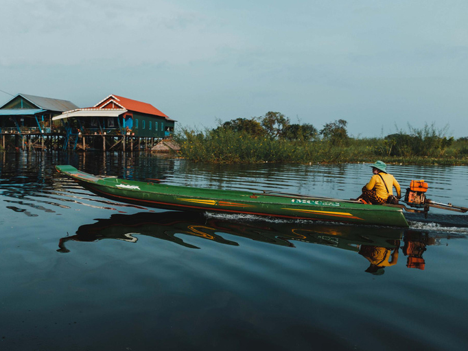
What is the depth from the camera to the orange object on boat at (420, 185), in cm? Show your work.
Edges: (409, 186), (428, 186)
Physical size across the view ≈ 36.0 cm
Size in pixels = 428 - 409 = 19 px
Focal length ≈ 360 px
Distance from the camera = focal length · physical size / size in pixels = 360 · 36.0 / 19 = 682.1 cm
